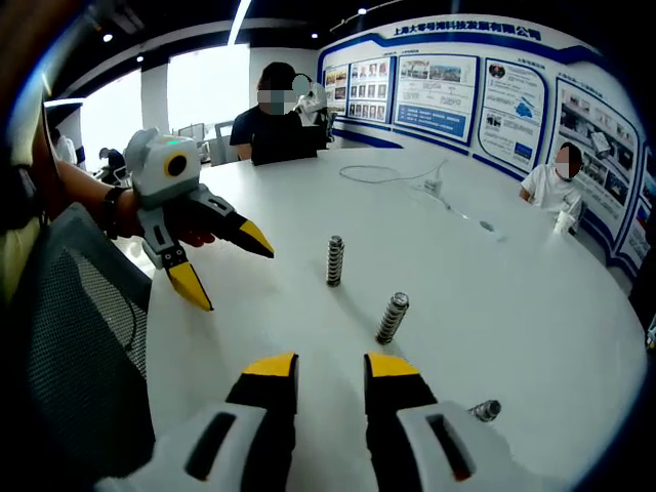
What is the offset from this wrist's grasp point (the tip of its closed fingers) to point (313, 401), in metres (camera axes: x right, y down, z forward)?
(-0.018, 0.050, 0.009)

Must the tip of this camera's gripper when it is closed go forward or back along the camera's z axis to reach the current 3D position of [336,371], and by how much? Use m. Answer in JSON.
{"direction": "forward", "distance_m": 0.031}

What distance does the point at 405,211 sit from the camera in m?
0.390

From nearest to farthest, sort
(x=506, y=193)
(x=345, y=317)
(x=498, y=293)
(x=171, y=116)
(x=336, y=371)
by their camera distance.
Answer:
(x=336, y=371), (x=345, y=317), (x=498, y=293), (x=506, y=193), (x=171, y=116)

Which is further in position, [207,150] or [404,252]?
[207,150]

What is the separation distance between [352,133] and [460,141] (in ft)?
6.869

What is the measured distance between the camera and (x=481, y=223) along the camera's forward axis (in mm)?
382

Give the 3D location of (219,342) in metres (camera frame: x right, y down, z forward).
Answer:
(-0.102, 0.082, 0.167)

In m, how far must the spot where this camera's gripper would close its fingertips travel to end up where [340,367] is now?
0.047

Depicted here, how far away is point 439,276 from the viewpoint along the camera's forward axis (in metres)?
0.251

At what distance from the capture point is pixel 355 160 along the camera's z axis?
2.280 ft

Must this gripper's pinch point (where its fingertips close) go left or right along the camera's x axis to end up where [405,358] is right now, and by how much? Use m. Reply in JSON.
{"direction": "right", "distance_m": 0.060}

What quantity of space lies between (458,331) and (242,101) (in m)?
4.683

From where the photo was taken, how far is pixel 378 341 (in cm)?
17.9

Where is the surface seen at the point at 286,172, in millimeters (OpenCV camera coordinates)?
(-124, -221, 554)

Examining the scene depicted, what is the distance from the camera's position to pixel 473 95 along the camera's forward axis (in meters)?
1.350

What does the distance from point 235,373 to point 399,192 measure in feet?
1.539

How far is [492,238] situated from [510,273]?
0.348 feet

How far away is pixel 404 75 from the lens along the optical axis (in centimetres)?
192.7

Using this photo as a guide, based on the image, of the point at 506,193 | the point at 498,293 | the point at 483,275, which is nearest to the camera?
the point at 498,293

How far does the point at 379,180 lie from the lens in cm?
52.8

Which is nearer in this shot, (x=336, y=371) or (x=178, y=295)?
(x=336, y=371)

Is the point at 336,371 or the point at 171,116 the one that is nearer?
the point at 336,371

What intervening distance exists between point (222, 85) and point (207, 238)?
14.929ft

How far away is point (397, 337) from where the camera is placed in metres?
0.183

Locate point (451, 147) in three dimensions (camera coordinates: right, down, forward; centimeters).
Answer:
(130.0, -115.2, 187.6)

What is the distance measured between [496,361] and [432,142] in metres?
2.584
